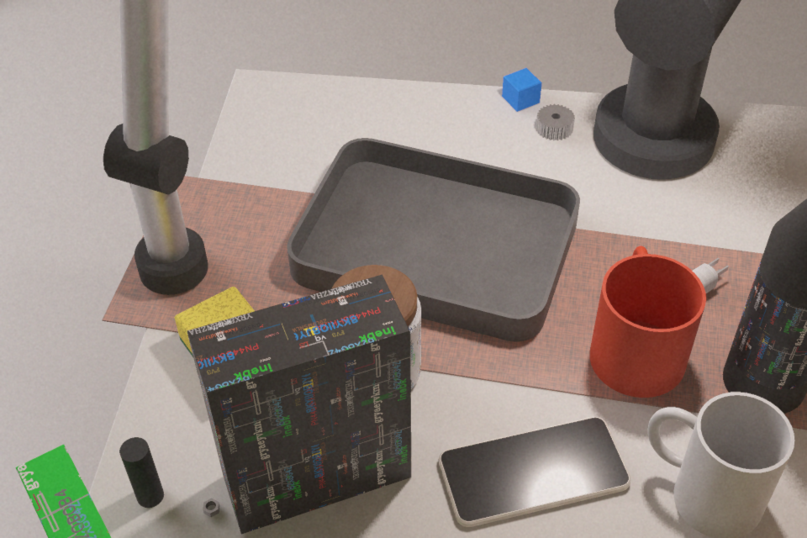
**Is the box at 308,400 nearer to the point the photo was taken from than the tray at 440,234? True or false?**
True

**Is the mug at 651,305 nearer to the point the photo was taken from than the cube at 521,89? True or false?**
True

**Is the spot at 39,8 nearer to the point the photo was taken from than the spot at 374,382? True or false?**
False

**Is the spot at 799,321 nearer to the point the photo was taken from than the spot at 328,234? True or false?**
True

